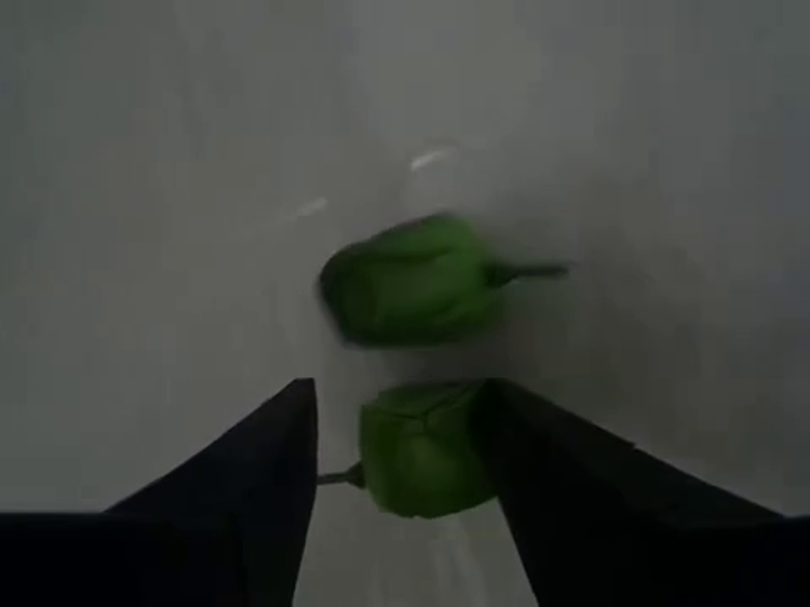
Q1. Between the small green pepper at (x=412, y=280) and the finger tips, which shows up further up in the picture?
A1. The small green pepper at (x=412, y=280).

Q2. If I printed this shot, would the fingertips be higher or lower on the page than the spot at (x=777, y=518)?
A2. Higher.

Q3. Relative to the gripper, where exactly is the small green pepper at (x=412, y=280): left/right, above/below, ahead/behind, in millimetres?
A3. Right by 1mm, up by 22mm and forward by 10mm.

